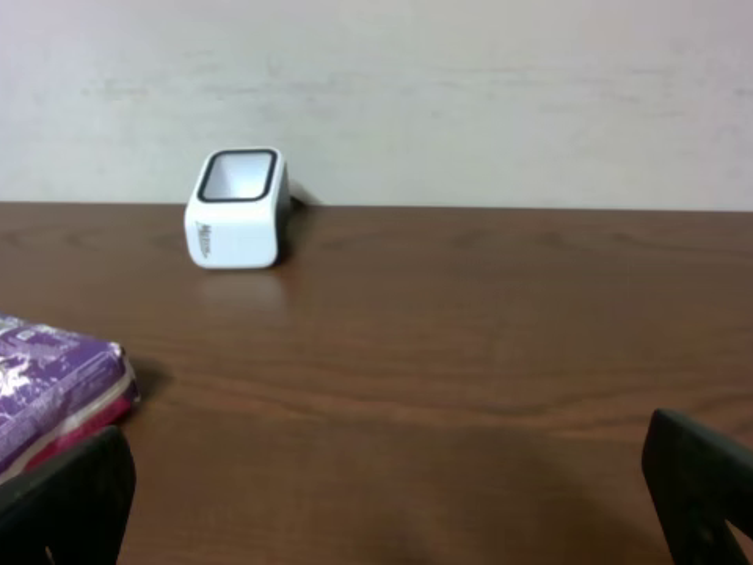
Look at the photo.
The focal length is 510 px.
Along the gripper's forward direction, how far do the fingertips have left to the purple snack pack near (16, 385), in millimetres? 157 millimeters.
The purple snack pack near (16, 385) is on the left or the right of the end effector? Left.
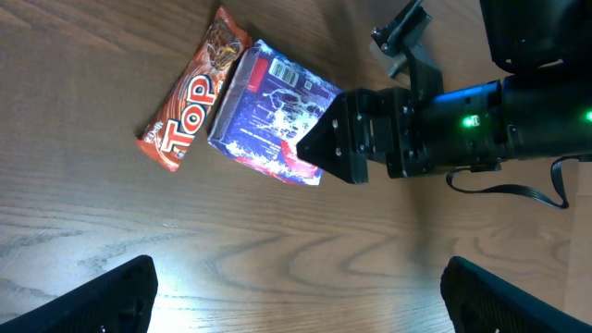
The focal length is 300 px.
Along the gripper's forward direction, how far do the fingertips have left to the purple snack pack near (278, 98), in millimetres? 244 millimeters.
The red snack packet near (169, 133) is on the left or the right of the end effector? Left.
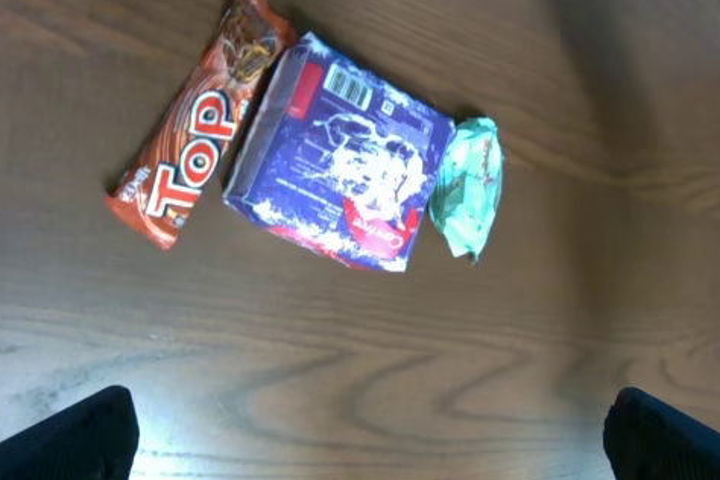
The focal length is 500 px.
Along the gripper's forward direction, how far do the fingertips have left to the red snack packet near (151, 201), in millimetres? 211 millimeters.
The red snack packet near (151, 201) is on the left or the right of the end effector? Left.
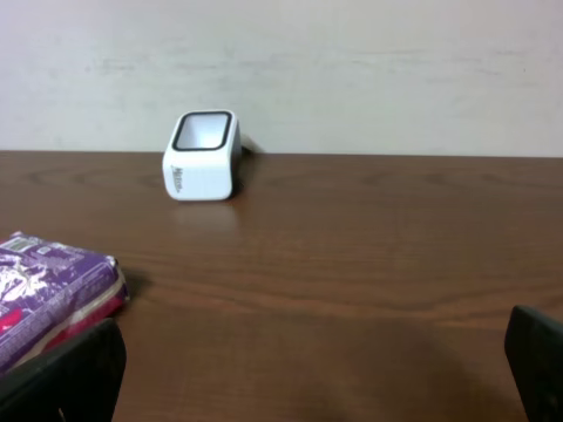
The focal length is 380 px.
Along the gripper's forward direction, how far do the fingertips have left to the purple snack pack near (36, 287), in millimetres? 157 millimeters.
The barcode near (19, 244) is on the left or the right of the end effector? Left.
